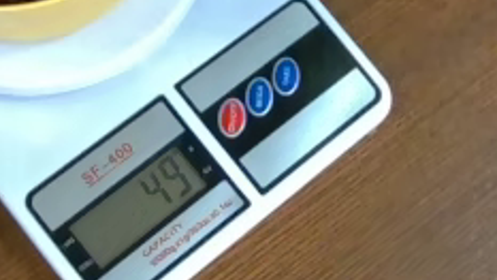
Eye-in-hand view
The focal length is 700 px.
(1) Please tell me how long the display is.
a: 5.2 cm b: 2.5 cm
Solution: a
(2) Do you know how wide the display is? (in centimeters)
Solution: 2.0 cm.
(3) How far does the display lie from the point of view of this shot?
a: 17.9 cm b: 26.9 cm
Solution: b
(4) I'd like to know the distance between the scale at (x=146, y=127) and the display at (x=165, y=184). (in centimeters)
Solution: 2.4 cm.
